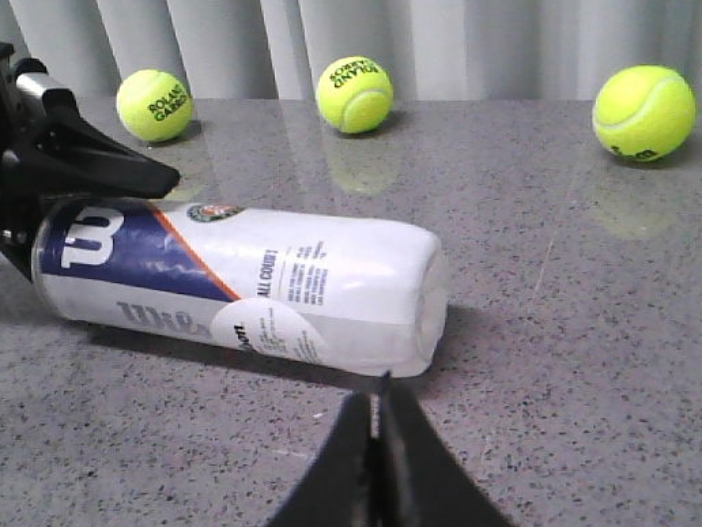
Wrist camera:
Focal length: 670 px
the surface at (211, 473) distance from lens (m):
0.296
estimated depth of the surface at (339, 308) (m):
0.299
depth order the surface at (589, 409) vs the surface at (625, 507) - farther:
surface at (589, 409)
